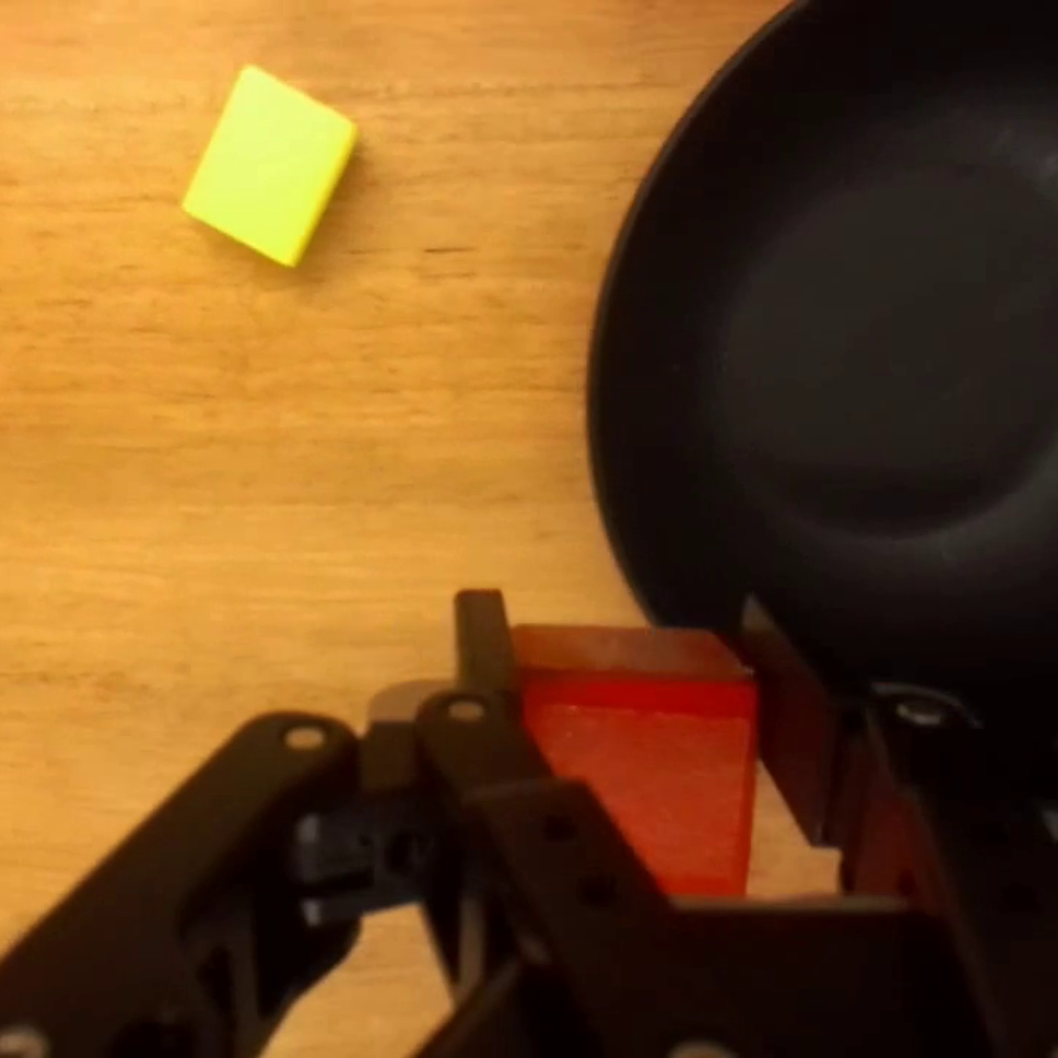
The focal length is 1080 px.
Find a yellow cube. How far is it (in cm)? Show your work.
Pixel: (281, 144)
Opposite edges: (235, 238), (304, 94)
Apparent span = √((304 − 235)² + (238 − 94)²) = 160 px
Actual span ≈ 3.4 cm
Distance = focal length × actual span ÷ apparent span = 1080 × 3.4 ÷ 160 = 22.9 cm
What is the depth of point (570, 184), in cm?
26.1
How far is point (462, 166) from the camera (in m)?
0.26
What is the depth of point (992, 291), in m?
0.26
